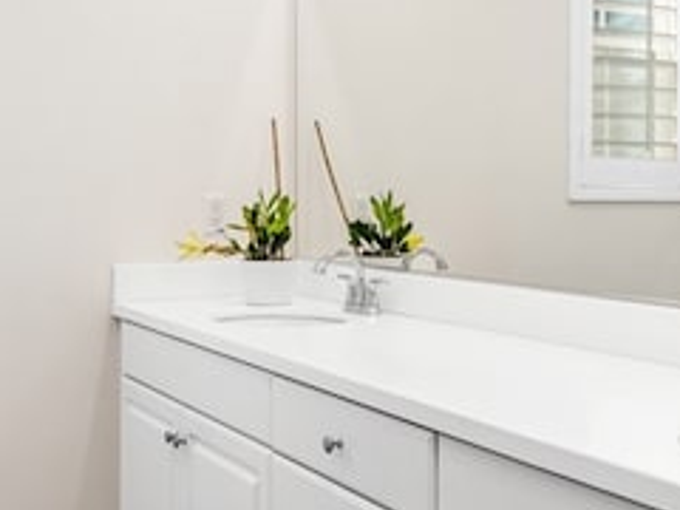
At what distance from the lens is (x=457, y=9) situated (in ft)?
7.78

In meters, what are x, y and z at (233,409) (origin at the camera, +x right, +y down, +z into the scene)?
(-0.20, 0.29, 2.04)

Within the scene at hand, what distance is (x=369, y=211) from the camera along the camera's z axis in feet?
8.86

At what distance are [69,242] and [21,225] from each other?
12 cm

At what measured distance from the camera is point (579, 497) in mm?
1166

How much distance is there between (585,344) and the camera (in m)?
1.97

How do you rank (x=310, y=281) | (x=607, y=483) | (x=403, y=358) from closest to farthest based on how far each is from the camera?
(x=607, y=483) → (x=403, y=358) → (x=310, y=281)

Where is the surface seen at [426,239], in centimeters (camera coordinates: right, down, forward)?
(21, -4, 250)

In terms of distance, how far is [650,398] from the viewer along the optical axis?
146 cm

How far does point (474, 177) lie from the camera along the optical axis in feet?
7.64

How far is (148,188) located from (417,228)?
769 mm

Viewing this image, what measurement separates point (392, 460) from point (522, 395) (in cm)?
21

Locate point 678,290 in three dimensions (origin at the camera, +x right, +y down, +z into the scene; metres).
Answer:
(0.57, 0.06, 1.76)

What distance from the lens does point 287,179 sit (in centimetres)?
306

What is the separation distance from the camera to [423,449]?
144 cm

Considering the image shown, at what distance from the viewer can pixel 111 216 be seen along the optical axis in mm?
2802

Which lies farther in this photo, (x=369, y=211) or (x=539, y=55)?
(x=369, y=211)

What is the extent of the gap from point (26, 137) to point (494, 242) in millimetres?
1222

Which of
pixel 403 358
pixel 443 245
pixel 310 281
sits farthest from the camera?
pixel 310 281

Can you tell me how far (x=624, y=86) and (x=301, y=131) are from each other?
1.29 metres

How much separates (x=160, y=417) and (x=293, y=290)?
67cm

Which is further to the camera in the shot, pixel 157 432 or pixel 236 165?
pixel 236 165

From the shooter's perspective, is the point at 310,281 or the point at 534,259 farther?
the point at 310,281
